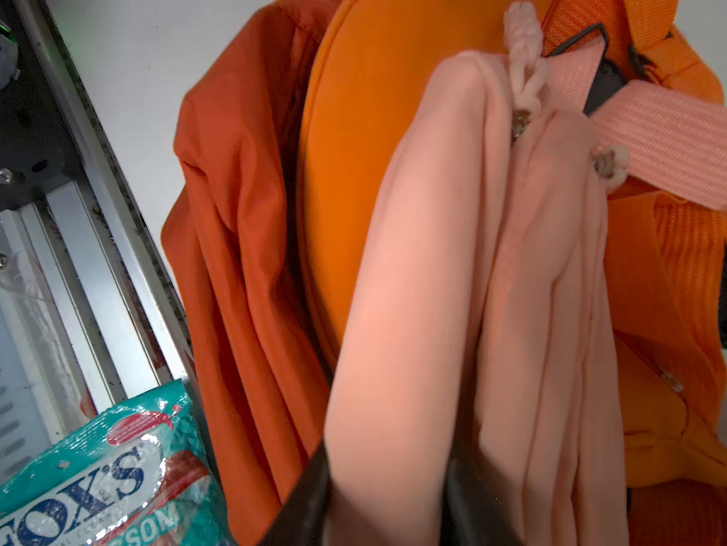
Input: Let me know the depth of the spot at (x=240, y=497).
1. 67 millimeters
2. 269 millimeters
3. 540 millimeters
4. 134 millimeters
Output: 4
Input: Find the depth of the spot at (x=642, y=286).
1. 345 millimeters
2. 218 millimeters
3. 548 millimeters
4. 137 millimeters
Output: 4
Input: Checking: how far is the pink bag at pixel (x=432, y=246) from my camera right now?
1. 72 millimeters
2. 156 millimeters
Output: 1
Input: Which one is more in the foreground, the spot at (x=223, y=314) or the spot at (x=60, y=150)?
1. the spot at (x=223, y=314)
2. the spot at (x=60, y=150)
Output: 1
Input: Along the viewing direction, how far away is the spot at (x=196, y=471)?
1. 179 millimeters
2. 85 millimeters
3. 376 millimeters
4. 41 millimeters
Output: 1
Input: At what distance from the camera does the spot at (x=64, y=275) appear?
1. 461 millimeters
2. 105 millimeters
3. 220 millimeters
4. 965 millimeters
Output: 3
Input: How far from the camera would you say the spot at (x=57, y=383) is?
1. 374 millimeters
2. 208 millimeters
Output: 2
